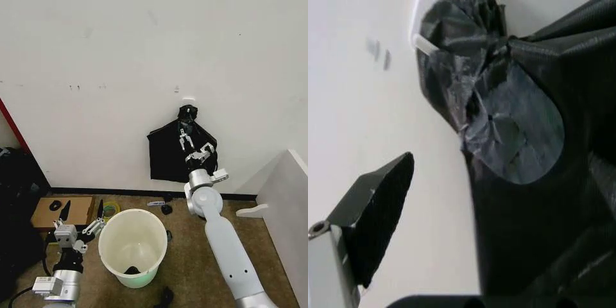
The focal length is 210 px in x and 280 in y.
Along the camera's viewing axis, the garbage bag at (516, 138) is 12.3 centimeters out.
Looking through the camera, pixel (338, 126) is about 27.8 centimeters away.
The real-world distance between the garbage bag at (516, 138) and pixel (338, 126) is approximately 24.5 centimeters.
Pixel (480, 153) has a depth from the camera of 13.5 centimeters.
